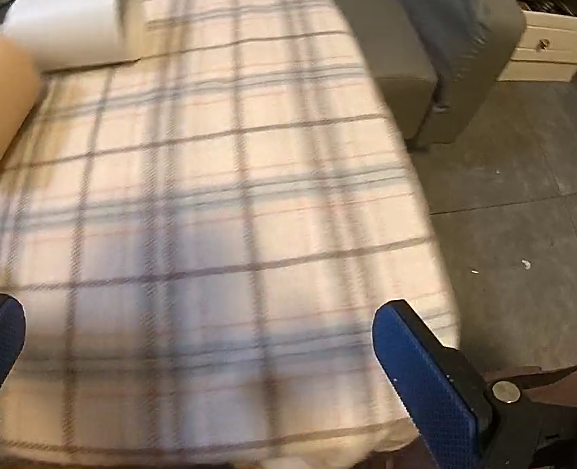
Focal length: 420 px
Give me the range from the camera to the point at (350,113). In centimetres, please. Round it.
27 centimetres

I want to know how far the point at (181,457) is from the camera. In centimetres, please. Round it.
18 centimetres

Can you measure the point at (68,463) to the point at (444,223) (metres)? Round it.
0.77 metres

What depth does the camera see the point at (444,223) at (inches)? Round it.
31 inches

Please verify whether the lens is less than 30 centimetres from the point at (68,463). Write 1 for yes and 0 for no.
1

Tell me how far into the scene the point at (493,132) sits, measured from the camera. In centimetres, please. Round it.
91 centimetres

